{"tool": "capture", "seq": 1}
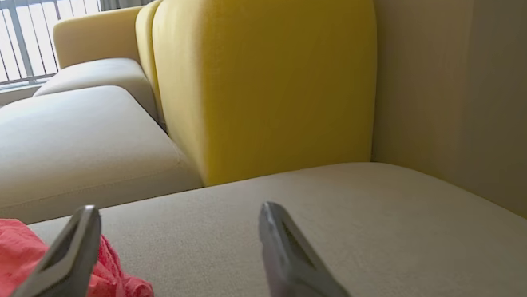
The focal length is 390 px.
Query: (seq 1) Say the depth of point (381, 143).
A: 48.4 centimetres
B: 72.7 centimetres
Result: B
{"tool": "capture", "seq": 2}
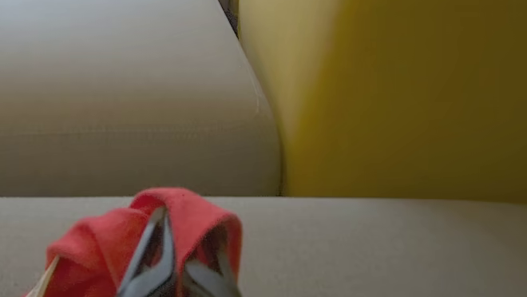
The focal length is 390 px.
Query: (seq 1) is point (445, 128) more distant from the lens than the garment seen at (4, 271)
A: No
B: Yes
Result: B
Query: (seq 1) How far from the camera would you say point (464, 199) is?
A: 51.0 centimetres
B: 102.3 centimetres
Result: A
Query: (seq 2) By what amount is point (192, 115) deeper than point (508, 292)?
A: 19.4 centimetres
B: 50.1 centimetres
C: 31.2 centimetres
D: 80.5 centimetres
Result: A
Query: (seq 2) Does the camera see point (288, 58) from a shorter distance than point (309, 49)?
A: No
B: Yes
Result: A
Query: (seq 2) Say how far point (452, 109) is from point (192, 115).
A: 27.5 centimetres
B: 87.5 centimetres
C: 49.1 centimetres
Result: A
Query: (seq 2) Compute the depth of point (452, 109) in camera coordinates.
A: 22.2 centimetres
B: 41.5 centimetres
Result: B
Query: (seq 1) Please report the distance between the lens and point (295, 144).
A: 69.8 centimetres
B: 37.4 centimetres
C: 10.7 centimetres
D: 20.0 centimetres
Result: A
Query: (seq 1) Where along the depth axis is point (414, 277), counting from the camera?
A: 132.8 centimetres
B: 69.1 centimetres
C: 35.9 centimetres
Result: C
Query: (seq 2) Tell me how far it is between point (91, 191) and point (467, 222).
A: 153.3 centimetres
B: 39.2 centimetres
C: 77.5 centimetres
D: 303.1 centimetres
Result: B
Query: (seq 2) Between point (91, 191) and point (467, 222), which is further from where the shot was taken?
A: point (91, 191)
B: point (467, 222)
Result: A
